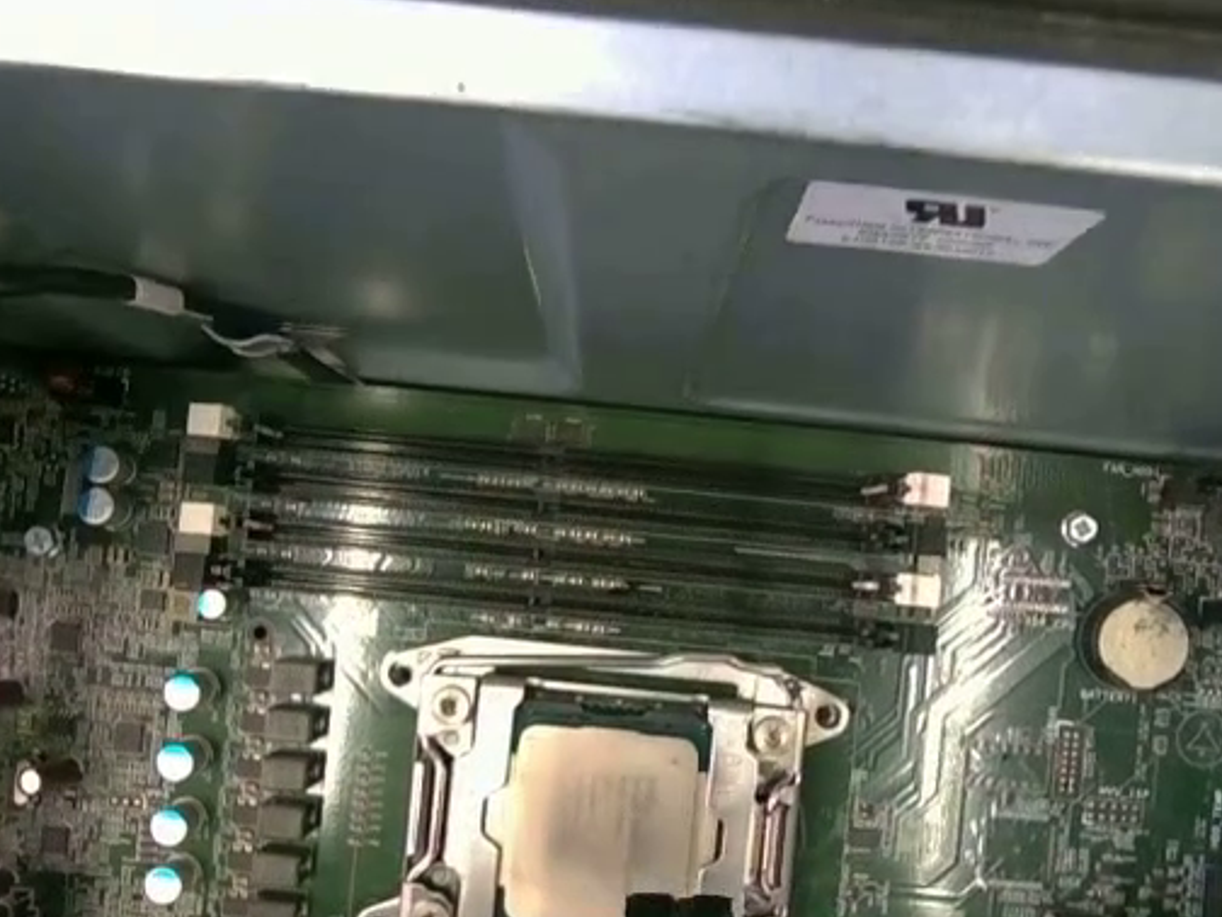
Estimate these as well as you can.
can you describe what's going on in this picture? it's a close look inside a computer case, with a green circuit board below a grey metal panel that has a white label on it. a processor is clamped in a metal frame near the bottom, with a row of long dark slots above it. small capacitors run down the left side.
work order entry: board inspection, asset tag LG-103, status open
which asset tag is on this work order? the asset tag is LG-103.
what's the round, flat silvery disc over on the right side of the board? it's a coin cell battery sitting in its holder.
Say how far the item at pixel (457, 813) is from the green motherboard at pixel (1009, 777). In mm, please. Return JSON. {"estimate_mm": 121}
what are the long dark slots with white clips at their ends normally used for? holding memory modules
